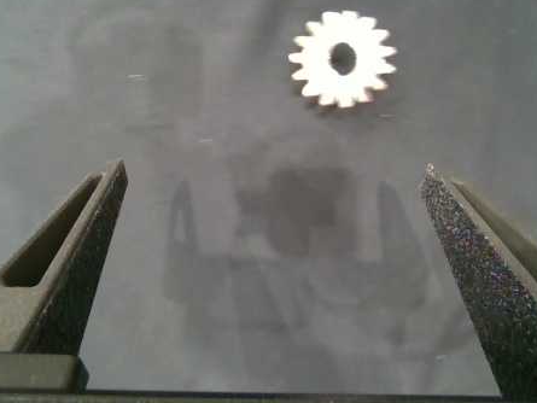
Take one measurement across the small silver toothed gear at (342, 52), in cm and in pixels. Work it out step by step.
Physical size ≈ 4.2 cm
Endpoints: (342, 12), (342, 106)
Size in the image = 106 − 12 = 94 px
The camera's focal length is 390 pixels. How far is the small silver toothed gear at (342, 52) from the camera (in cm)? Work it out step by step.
Depth = focal length × physical size / size in the image = 390 × 4.2 / 94 = 17.4 cm
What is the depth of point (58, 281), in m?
0.078
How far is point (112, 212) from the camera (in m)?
0.111
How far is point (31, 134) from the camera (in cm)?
20.3
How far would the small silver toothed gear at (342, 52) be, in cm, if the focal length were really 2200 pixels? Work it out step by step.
Depth = focal length × physical size / size in the image = 2200 × 4.2 / 94 = 98.3 cm
